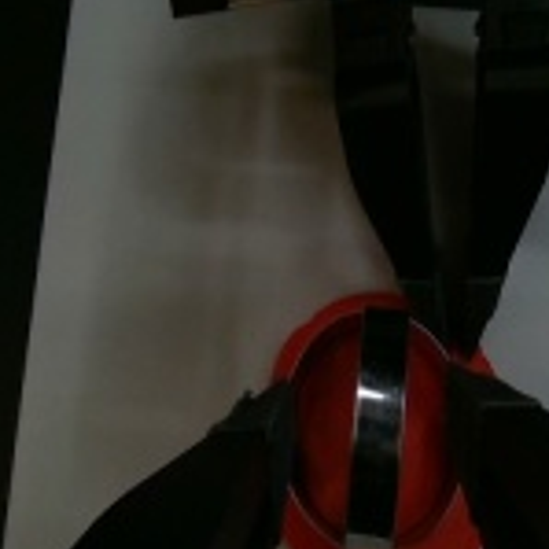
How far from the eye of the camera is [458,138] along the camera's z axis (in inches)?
7.92

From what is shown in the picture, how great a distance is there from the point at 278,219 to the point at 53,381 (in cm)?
8.9

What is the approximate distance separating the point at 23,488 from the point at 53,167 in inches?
3.37

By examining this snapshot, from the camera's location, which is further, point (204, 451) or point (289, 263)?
point (289, 263)

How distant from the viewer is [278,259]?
0.20m

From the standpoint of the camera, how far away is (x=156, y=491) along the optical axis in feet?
0.30

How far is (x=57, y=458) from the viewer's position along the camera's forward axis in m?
0.20

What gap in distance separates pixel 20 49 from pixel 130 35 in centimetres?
4.2

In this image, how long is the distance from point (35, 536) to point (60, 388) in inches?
1.50

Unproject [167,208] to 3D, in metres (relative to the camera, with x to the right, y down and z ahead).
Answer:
(-0.037, -0.017, 0.212)

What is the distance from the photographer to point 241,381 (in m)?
0.20

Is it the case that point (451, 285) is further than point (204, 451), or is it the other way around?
point (451, 285)

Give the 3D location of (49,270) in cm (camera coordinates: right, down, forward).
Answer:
(-7.9, -0.1, 21.4)

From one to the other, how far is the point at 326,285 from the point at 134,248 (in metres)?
0.07

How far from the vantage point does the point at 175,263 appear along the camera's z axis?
208 millimetres

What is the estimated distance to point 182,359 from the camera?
0.20m

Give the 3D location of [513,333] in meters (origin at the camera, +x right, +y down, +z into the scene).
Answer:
(0.081, 0.015, 0.188)

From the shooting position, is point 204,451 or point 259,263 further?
point 259,263

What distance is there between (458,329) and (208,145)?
0.332ft

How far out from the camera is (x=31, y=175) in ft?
0.72

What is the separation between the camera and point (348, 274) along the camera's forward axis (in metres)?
0.20
